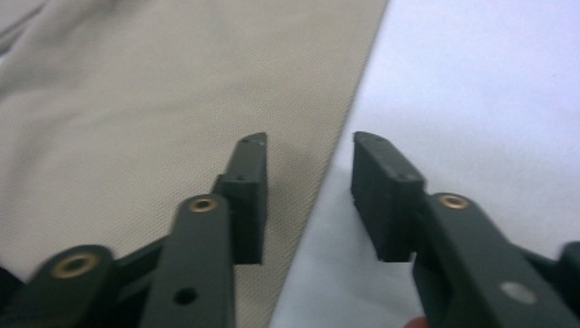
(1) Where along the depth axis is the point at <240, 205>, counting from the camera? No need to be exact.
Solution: 74 millimetres
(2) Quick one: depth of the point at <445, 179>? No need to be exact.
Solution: 107 millimetres
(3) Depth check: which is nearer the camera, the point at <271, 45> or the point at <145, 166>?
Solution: the point at <145, 166>
